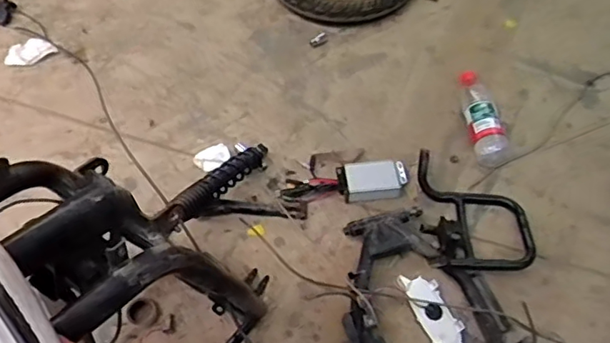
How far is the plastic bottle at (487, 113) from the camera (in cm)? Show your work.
Edges: (467, 70), (497, 165)
True size: about 20.3 cm
Size in the image = sqrt((497 - 467)^2 + (165 - 70)^2) = 100 px
Focal length: about 560 px
Distance = focal length * true size / size in the image = 560 * 20.3 / 100 = 113.7 cm
